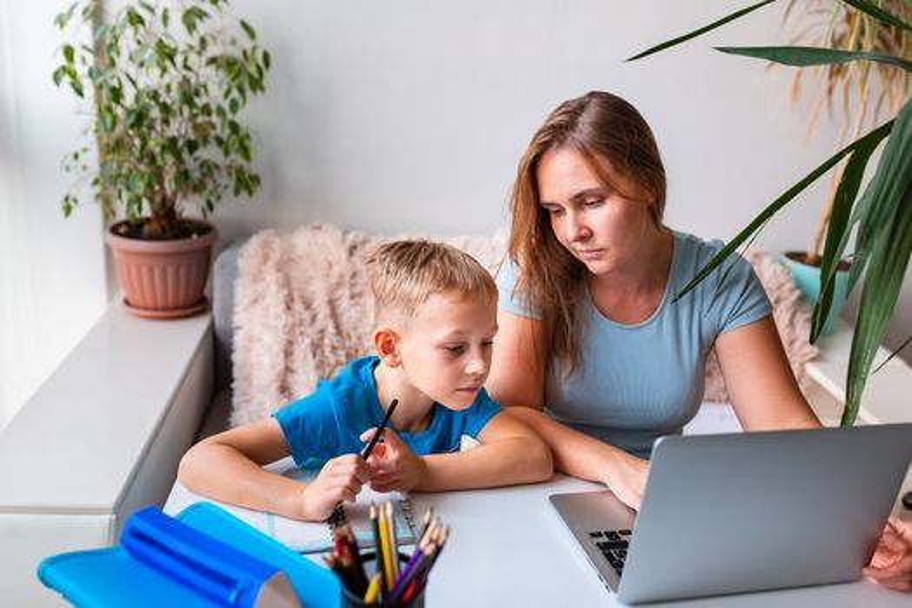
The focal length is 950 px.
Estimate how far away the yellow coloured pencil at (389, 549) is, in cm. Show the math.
Edges: (383, 503), (389, 593)
True span parallel to the image plane ≈ 7.4 cm
Span in pixels = sqrt((389 - 383)^2 + (593 - 503)^2) = 90 px
Depth = focal length * true span / span in pixels = 950 * 7.4 / 90 = 78.1 cm
